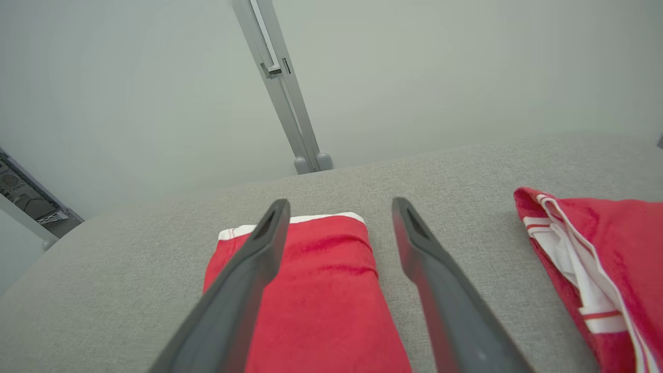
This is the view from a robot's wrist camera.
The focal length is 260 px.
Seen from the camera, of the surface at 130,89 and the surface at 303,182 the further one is the surface at 130,89.
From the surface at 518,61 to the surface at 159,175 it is 105.1 centimetres.
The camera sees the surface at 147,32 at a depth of 57.3 centimetres.
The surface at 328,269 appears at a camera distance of 21.4 centimetres.
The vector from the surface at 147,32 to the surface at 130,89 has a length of 17.2 centimetres.
